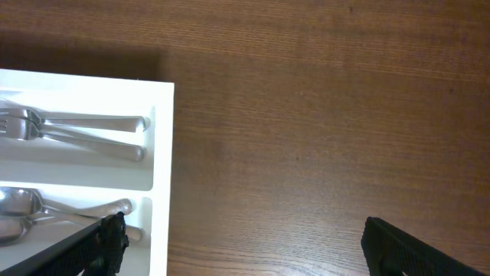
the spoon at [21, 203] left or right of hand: left
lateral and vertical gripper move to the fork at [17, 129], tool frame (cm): 27.5 to the left / 4.5 down
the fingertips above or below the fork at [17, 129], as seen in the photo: below
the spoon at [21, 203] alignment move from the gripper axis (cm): 27.5 to the left / 12.9 down
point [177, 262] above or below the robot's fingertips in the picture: below
